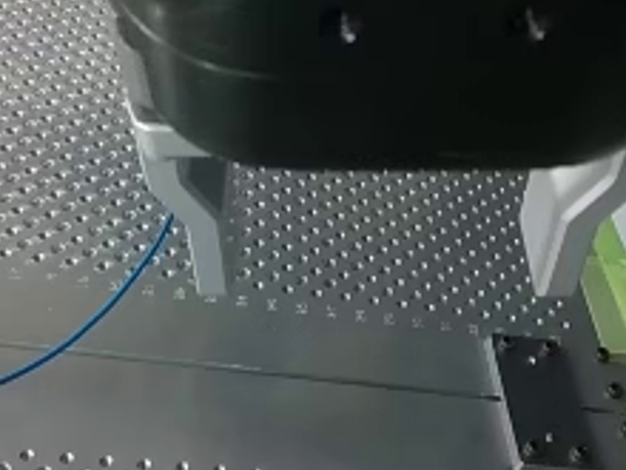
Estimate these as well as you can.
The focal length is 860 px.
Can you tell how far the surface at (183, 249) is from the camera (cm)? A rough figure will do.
Around 58 cm
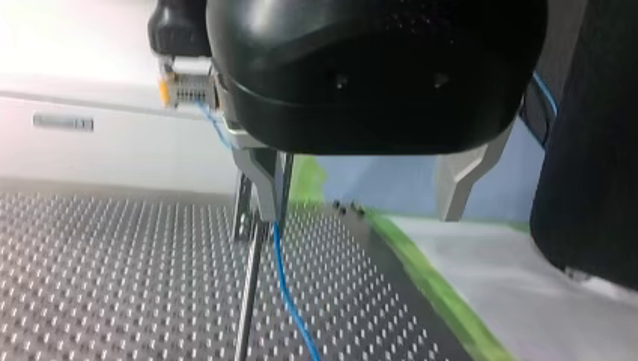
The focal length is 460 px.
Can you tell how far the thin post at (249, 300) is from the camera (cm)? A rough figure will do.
Around 29 cm
